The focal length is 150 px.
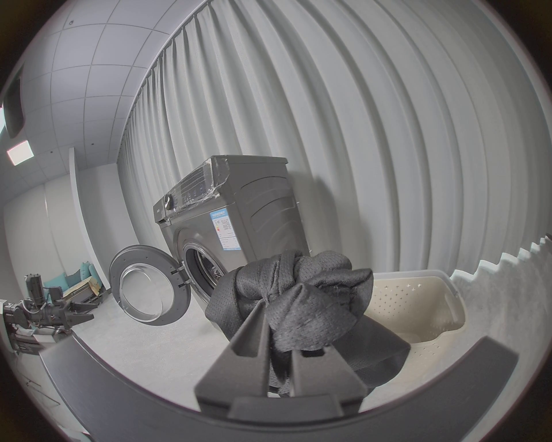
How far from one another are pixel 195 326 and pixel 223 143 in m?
1.294

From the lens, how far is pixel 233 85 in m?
0.720

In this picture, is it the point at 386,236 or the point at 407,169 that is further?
the point at 386,236

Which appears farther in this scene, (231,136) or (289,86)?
(231,136)

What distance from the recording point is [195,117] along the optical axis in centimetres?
93.3

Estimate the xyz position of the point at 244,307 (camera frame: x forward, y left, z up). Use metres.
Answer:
(0.087, 0.020, -0.056)

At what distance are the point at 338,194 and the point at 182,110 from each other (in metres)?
1.445

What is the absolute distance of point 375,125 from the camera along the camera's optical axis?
0.520m

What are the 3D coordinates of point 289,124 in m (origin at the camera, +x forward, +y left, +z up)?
(0.722, -0.072, 0.523)

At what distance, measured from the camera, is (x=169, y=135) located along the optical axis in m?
1.182

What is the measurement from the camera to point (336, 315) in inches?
2.26

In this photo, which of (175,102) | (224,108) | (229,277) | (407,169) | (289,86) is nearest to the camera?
(229,277)

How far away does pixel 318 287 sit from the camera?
72 mm

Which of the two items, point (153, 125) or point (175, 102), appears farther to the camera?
point (153, 125)

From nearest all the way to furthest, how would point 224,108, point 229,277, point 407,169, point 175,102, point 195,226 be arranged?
point 229,277
point 195,226
point 407,169
point 224,108
point 175,102

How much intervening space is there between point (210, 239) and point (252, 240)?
0.436 feet

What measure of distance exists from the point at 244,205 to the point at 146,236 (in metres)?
3.255

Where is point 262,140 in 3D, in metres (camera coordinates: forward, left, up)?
(0.832, 0.081, 0.481)

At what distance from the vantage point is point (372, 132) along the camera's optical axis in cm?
52.5

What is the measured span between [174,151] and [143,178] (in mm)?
1209

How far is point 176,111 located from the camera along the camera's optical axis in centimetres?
104.4

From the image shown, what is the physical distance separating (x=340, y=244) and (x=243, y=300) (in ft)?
2.561

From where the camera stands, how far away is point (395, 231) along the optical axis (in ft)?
2.082
